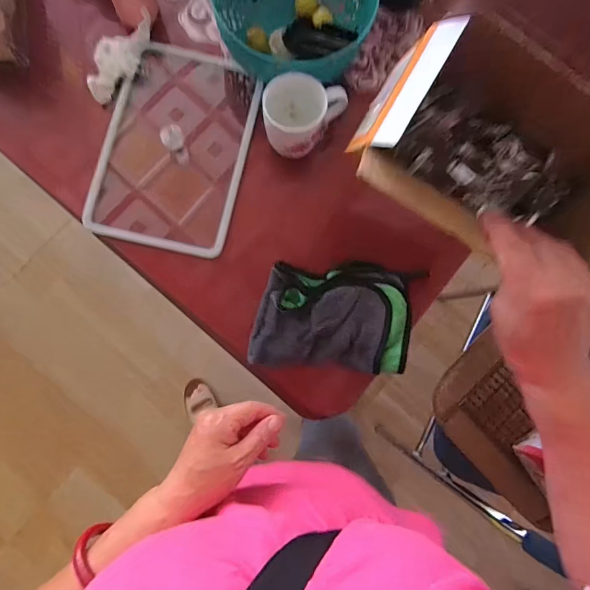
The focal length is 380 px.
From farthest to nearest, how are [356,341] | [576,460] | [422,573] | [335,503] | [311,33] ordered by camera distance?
[311,33]
[356,341]
[335,503]
[576,460]
[422,573]

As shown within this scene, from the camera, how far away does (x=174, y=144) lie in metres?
0.52

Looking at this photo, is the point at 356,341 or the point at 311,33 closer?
the point at 356,341

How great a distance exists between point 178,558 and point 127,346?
118.6 cm

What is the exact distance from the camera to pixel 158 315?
1.30 metres

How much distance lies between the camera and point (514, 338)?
0.28 meters

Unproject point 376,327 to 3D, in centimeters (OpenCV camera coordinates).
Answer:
(10.8, 4.3, 50.3)

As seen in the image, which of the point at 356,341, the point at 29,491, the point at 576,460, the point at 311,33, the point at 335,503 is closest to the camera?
the point at 576,460

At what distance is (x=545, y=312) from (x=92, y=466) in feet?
4.74

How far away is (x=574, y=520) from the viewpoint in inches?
11.86

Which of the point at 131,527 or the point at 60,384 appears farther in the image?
the point at 60,384

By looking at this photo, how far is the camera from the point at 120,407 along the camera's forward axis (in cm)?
129.6

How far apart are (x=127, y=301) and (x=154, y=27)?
3.008ft

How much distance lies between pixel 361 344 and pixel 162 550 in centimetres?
31.9

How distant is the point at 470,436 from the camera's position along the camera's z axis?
809 millimetres

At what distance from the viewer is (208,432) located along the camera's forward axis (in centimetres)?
33.1

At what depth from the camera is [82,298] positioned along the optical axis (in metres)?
1.29

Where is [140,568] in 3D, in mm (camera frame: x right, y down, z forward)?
(-98, 173, 237)

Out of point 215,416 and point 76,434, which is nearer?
point 215,416

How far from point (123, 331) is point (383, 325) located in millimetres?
1080

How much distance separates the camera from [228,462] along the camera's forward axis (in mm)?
323

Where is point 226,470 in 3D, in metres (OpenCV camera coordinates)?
(-0.059, 0.150, 0.321)

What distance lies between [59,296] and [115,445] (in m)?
0.55
